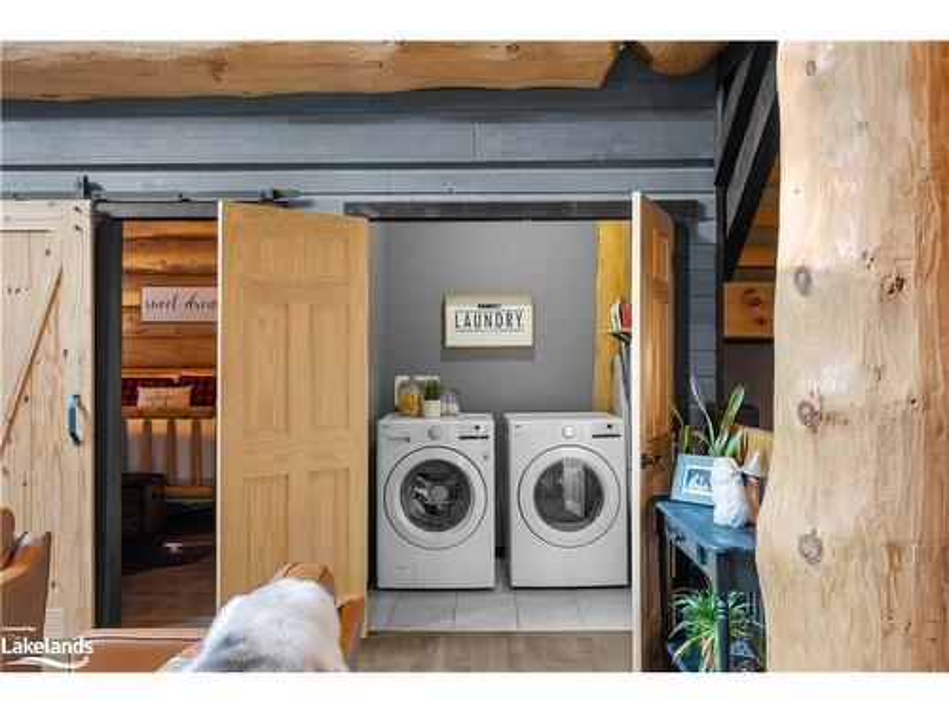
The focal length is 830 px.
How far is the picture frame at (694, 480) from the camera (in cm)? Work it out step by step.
Edge pixels: (692, 453), (692, 503)
Physical span ≈ 18.2 cm
Span in the image = 503 - 453 = 50 px
Depth = focal length * physical span / span in the image = 830 * 18.2 / 50 = 302.1 cm
